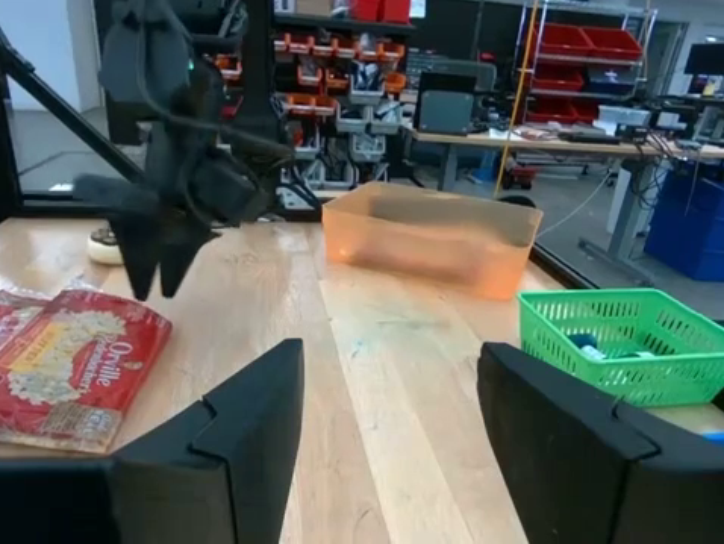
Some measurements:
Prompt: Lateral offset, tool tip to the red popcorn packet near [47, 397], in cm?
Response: Left: 21.3 centimeters

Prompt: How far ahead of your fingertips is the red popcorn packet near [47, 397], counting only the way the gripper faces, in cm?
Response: About 18.5 centimeters

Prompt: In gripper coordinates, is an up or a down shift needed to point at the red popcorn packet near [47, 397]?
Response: Down

